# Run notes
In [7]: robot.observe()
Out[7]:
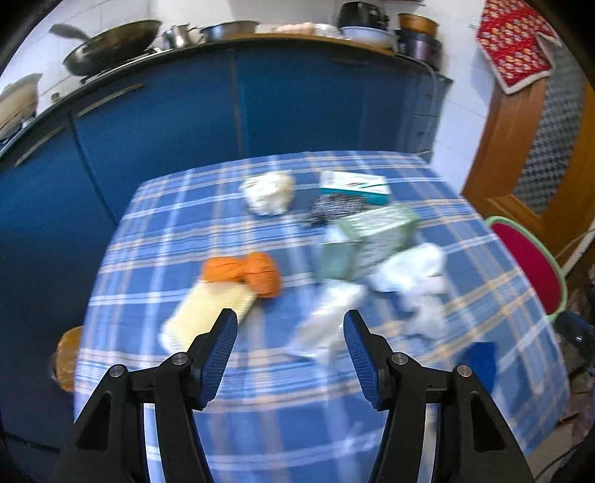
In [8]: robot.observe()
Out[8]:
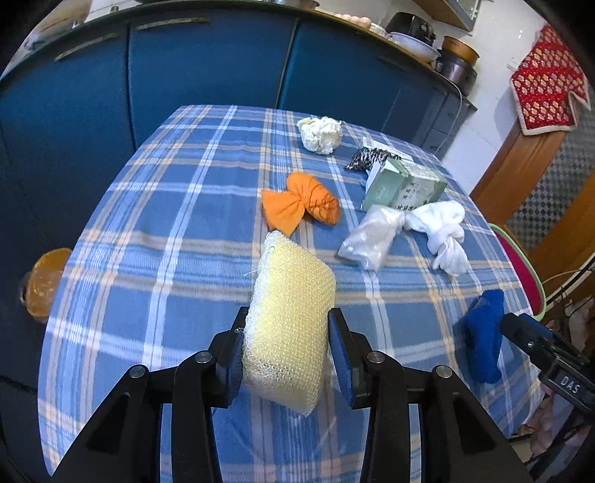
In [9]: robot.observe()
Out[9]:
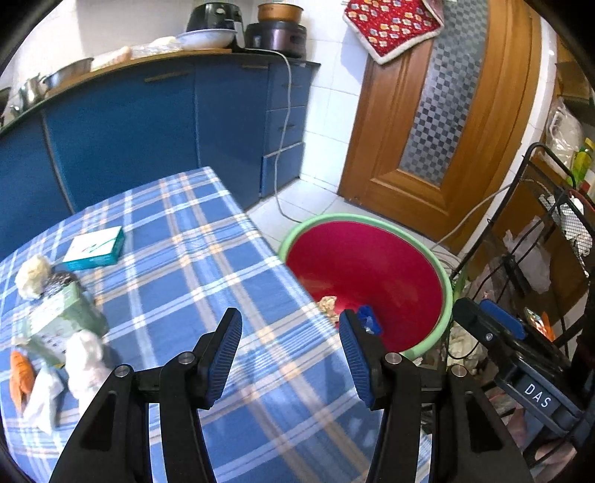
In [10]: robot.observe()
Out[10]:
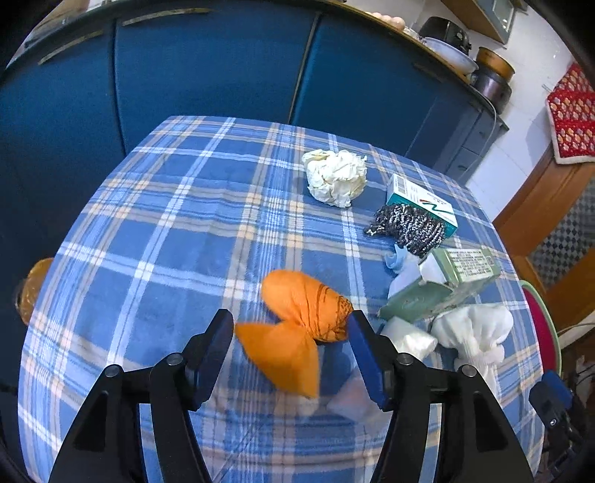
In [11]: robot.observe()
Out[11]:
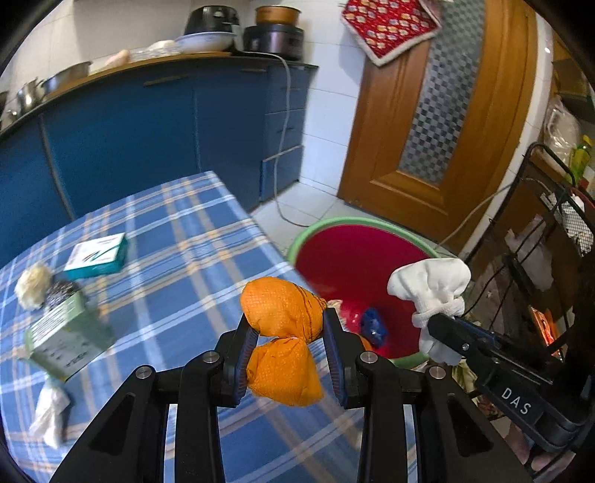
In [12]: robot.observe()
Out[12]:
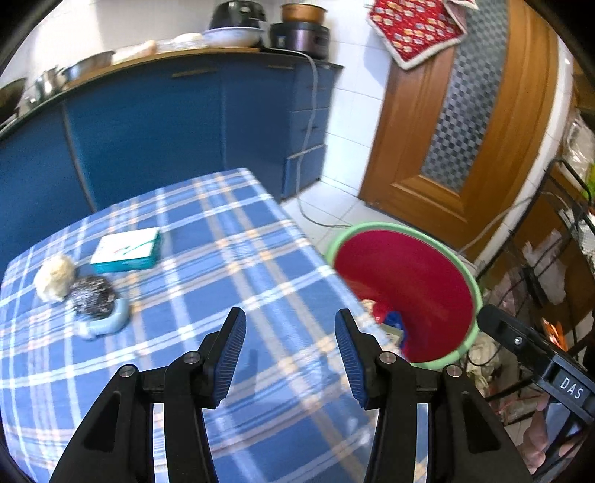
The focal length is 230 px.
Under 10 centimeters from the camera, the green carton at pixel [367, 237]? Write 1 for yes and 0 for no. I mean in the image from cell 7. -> 0
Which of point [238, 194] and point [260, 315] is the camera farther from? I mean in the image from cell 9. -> Of point [238, 194] and point [260, 315], the more remote from the camera is point [238, 194].
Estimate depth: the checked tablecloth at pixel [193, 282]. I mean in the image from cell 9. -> The distance between the lens and the checked tablecloth at pixel [193, 282] is 21.2 centimeters.
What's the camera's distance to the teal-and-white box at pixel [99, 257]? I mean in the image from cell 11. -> Seen from the camera, the teal-and-white box at pixel [99, 257] lies at a depth of 19.4 centimeters.
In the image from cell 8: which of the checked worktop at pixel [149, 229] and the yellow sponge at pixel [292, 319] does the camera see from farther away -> Checking the checked worktop at pixel [149, 229] against the yellow sponge at pixel [292, 319], the farther from the camera turns out to be the checked worktop.
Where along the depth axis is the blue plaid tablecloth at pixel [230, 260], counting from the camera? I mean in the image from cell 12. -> The blue plaid tablecloth at pixel [230, 260] sits 24.1 centimeters from the camera.
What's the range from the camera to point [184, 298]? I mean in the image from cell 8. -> The estimated depth of point [184, 298] from the camera is 13.3 centimeters.
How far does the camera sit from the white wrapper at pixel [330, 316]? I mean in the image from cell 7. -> The distance between the camera and the white wrapper at pixel [330, 316] comes out to 15.9 centimeters.
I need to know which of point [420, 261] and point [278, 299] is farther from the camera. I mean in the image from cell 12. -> As for point [420, 261] and point [278, 299], the farther away is point [420, 261].
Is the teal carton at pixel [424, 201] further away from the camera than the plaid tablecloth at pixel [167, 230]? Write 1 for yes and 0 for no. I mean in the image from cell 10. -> 1
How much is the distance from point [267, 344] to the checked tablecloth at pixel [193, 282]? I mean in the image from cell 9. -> Measured point to point, point [267, 344] and the checked tablecloth at pixel [193, 282] are 9.6 centimeters apart.
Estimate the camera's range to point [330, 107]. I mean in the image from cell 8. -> Measured from the camera, point [330, 107] is 59.0 centimeters away.
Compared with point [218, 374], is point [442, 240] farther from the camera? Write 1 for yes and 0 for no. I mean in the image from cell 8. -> 1
